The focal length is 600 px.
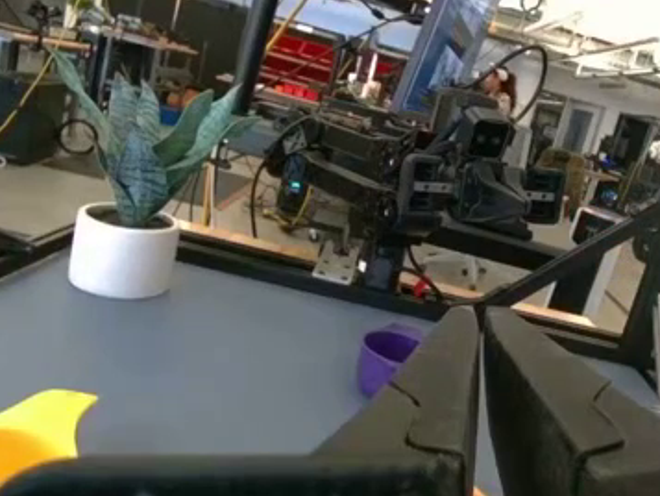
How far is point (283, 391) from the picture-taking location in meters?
0.537

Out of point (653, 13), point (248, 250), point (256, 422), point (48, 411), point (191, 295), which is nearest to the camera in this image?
point (48, 411)

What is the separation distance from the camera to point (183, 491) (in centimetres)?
3.7

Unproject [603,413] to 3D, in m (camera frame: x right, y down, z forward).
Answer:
(0.030, 0.018, 0.063)

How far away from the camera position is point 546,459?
0.217ft

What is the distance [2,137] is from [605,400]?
495.5 cm

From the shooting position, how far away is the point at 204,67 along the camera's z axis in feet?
16.168

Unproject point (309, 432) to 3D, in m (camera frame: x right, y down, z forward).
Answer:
(-0.014, 0.145, 0.484)

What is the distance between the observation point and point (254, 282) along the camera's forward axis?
0.779 metres

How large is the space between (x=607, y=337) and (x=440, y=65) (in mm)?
648

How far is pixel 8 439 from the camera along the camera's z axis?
0.361m

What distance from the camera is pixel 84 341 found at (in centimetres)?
55.5

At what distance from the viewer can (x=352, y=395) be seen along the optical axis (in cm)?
55.1

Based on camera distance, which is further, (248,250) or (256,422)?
(248,250)

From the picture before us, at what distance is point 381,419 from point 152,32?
5281mm

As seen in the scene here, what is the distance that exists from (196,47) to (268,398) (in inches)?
189.10

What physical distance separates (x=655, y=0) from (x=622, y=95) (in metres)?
0.737

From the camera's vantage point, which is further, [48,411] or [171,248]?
[171,248]

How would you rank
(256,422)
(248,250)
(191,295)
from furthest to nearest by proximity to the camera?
(248,250) > (191,295) > (256,422)

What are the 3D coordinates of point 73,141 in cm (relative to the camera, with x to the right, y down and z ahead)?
(-193.6, -82.0, 491.6)

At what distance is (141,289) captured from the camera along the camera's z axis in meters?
0.659

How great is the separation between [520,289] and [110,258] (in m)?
0.494
